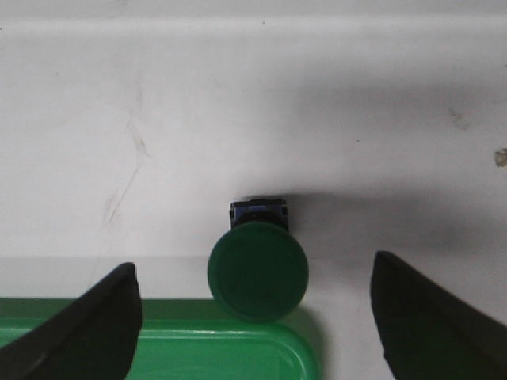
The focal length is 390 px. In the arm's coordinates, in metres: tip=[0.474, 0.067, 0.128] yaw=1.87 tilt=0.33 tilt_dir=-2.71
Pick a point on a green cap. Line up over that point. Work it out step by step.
Green cap: pixel (258, 270)
Where the gripper would land: (264, 262)
Offset right in the picture ≈ -0.002 m
Offset up in the picture ≈ -0.003 m
Picture right, in the arm's axes = (cos(yaw), sin(yaw)) = (cos(1.87), sin(1.87)) = (-0.295, 0.956)
Picture up, in the arm's axes = (-sin(yaw), cos(yaw)) = (-0.956, -0.295)
Move = offset right × picture right + offset up × picture up = -0.002 × (-0.295, 0.956) + (-0.003) × (-0.956, -0.295) = (0.003, -0.001) m
Goal = tip + move = (0.474, 0.067) + (0.003, -0.001) = (0.477, 0.066) m
Length of the move = √(0.003² + (-0.001)²) = 0.003 m
Lined up before moving (within 0.02 m)? 0.003 < 0.02, so yes
